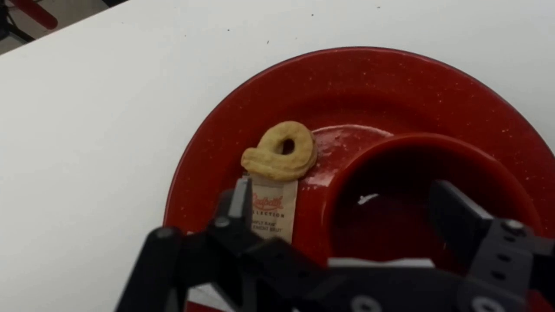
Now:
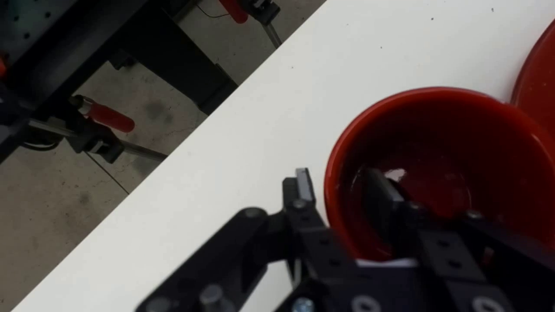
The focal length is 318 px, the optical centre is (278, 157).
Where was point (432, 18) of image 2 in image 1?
[228, 30]
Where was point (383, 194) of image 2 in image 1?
on the gripper
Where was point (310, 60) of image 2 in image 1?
[136, 23]
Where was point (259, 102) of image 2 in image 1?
[87, 39]
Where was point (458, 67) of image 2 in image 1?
[223, 75]
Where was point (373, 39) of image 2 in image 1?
[184, 27]
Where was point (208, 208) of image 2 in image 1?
[14, 104]
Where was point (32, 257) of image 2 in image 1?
out of view
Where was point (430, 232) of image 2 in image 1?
on the gripper
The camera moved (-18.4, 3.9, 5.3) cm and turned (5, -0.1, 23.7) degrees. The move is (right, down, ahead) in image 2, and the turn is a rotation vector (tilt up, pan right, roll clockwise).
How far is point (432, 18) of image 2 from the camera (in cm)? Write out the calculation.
In image 1: (228, 30)
Lens distortion: small
Without the rotation = (228, 30) rotated by (-5, 0.1, -23.7) degrees = (190, 90)
Parallax in x = 190 − 432 = -242 px
Pixels from centre = 190 − 278 = -88 px
Depth = (focal length × move right − pixels from centre × move ahead) ÷ parallax = (318 × (-18.4) − (-88) × 5.3) ÷ (-242) = (-5851.2 − (-466.4)) ÷ (-242) = -5384.8 ÷ (-242) = 22.3 cm
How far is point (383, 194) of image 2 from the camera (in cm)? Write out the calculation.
In image 1: it moves with the camera, so can't triangulate
Estimated depth ≈ 14.2 cm
